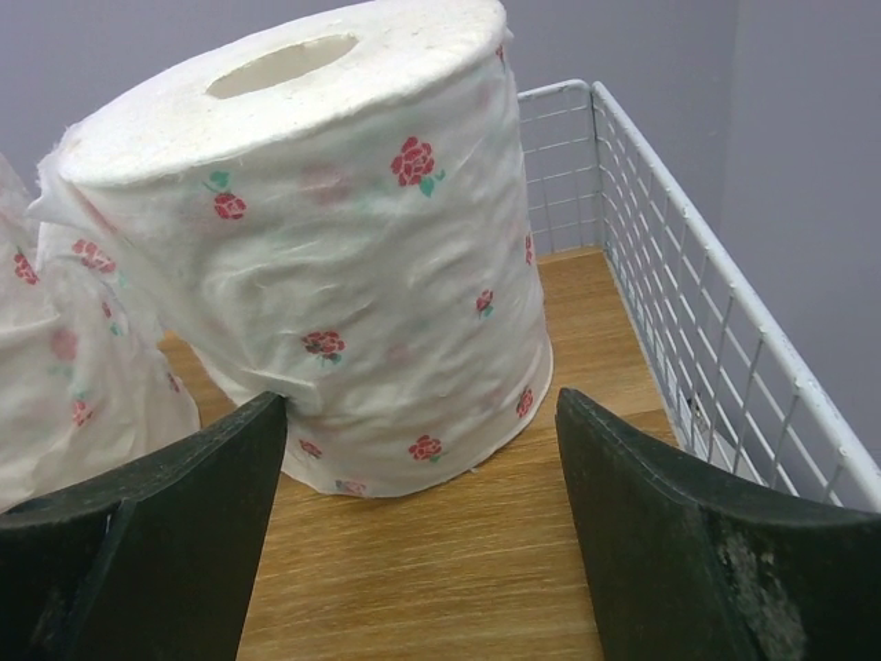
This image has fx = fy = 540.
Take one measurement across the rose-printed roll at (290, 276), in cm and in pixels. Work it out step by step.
Physical size ~ 13.8 cm
Opposite edges: (259, 34), (319, 491)
Size in the image = sqrt((319 - 259)**2 + (491 - 34)**2) = 461 px
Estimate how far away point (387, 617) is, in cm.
13.9
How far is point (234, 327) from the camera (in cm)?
11.5
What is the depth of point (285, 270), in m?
0.106
